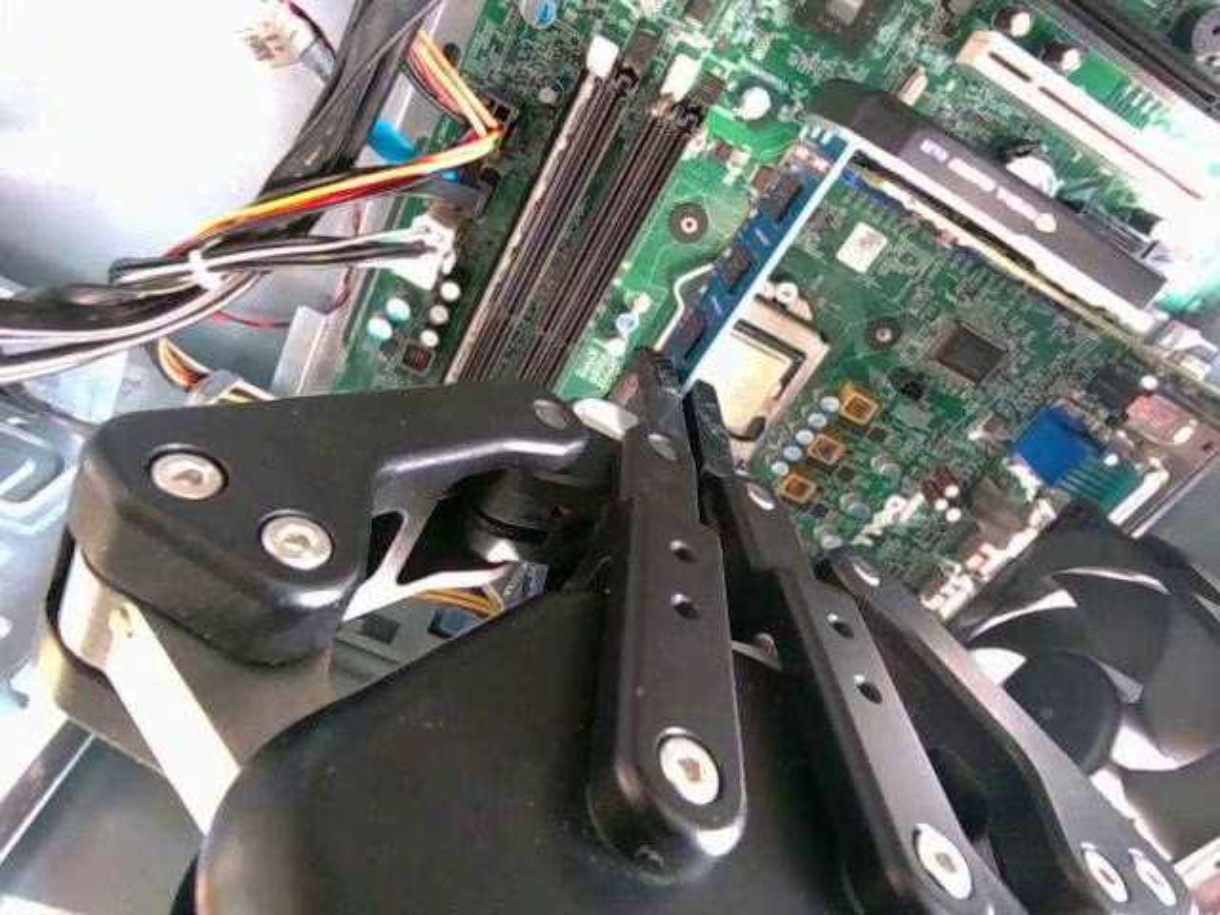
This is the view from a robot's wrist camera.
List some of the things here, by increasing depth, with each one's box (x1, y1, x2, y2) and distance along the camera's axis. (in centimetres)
black cable bundle: [0, 0, 463, 385], 17.5 cm
black cooling fan: [953, 517, 1220, 860], 20.0 cm
green computer motherboard: [336, 0, 1220, 612], 25.1 cm

